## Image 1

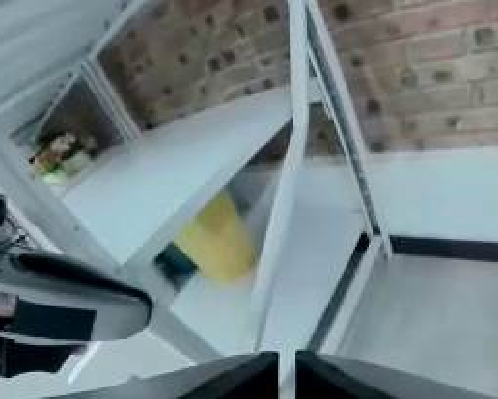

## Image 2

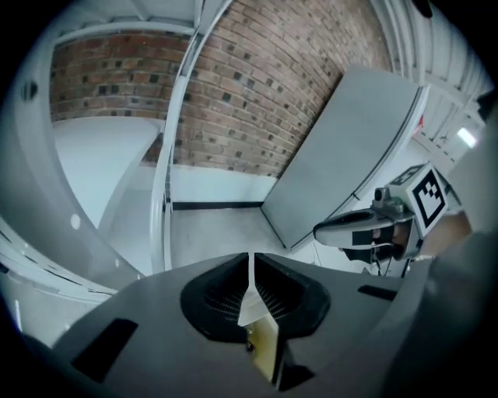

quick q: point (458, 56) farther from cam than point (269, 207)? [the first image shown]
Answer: no
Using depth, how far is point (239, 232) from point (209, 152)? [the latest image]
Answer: That's roughly 615 mm.
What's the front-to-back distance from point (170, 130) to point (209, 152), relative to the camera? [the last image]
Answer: by 371 mm
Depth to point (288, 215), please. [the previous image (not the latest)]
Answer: About 452 mm from the camera.
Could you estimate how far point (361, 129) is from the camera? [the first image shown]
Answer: Approximately 737 mm.
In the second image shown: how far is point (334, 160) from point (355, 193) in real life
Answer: They're about 233 mm apart.
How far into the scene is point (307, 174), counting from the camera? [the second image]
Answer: Close to 768 mm.
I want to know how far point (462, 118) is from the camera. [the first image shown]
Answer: 555 mm or so.
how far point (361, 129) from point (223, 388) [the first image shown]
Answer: I get 770 mm.
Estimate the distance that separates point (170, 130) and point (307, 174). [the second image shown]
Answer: Looks like 804 mm.
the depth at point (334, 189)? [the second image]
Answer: Depth: 623 mm.
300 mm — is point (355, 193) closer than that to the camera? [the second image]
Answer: no
